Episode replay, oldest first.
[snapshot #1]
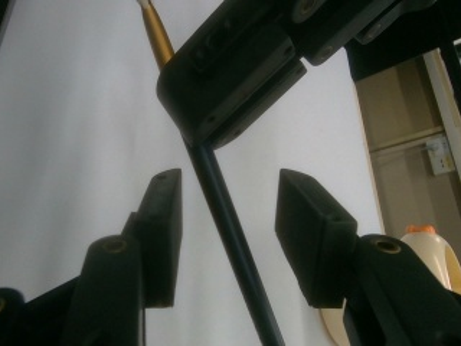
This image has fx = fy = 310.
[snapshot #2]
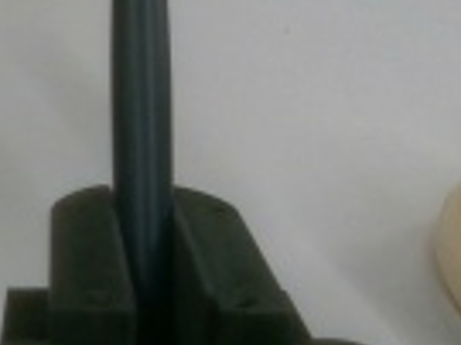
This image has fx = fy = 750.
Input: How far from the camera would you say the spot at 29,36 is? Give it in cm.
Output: Approximately 35.3 centimetres
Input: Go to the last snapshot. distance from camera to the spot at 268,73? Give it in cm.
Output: Approximately 37.9 centimetres
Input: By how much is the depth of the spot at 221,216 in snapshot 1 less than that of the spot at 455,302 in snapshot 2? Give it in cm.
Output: 19.5 centimetres
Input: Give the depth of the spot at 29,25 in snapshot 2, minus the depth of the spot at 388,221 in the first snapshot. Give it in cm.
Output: -111.5 centimetres
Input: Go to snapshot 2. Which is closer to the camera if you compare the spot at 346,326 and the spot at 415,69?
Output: The spot at 346,326
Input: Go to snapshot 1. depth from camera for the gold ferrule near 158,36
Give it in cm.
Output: Approximately 10.2 centimetres
